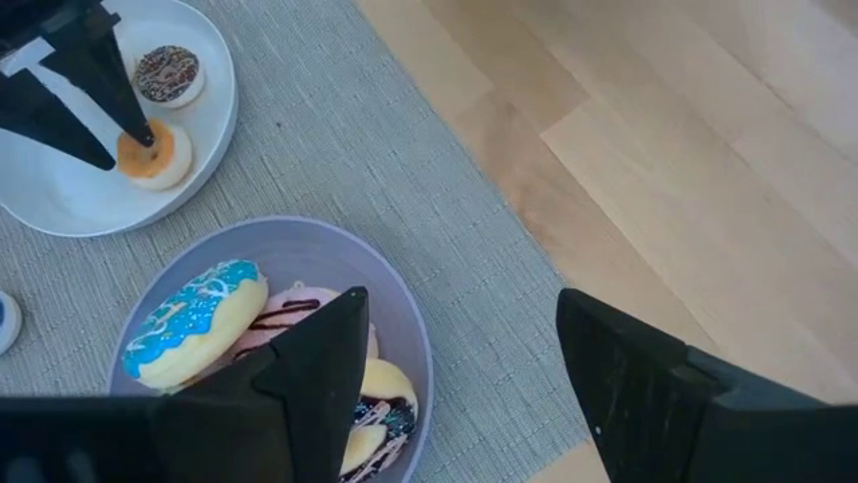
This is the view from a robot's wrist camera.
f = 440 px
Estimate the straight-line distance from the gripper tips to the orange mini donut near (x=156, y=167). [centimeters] 29.1 cm from the fingertips.
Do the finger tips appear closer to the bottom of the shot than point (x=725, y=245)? Yes.
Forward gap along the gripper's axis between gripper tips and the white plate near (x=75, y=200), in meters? About 0.220 m, forward only.
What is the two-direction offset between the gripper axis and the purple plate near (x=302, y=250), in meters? You'd move 0.096 m to the left and 0.051 m down.
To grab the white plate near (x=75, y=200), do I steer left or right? left
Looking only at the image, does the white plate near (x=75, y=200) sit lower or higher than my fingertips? In the image, the white plate near (x=75, y=200) appears higher than the fingertips.
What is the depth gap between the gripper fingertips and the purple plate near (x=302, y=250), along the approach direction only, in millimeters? Still 175 mm.
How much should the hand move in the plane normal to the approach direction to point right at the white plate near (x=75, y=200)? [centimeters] The alignment correction needed for the white plate near (x=75, y=200) in the gripper frame is 27.9 cm to the left and 2.9 cm down.
